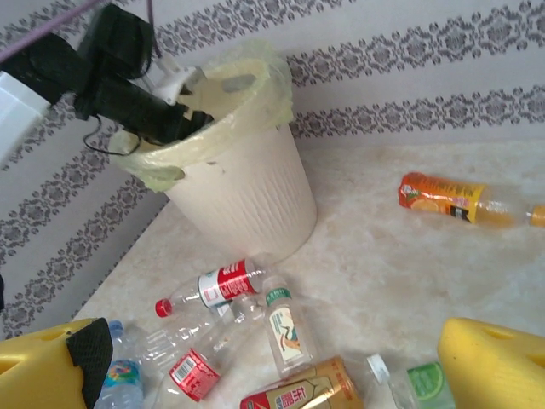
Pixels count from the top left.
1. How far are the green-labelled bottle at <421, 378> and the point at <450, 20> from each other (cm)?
51.8 centimetres
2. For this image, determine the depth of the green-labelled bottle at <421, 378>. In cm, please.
35.4 centimetres
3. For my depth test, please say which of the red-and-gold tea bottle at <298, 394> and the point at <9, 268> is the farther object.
the point at <9, 268>
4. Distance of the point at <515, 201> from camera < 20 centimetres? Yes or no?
no
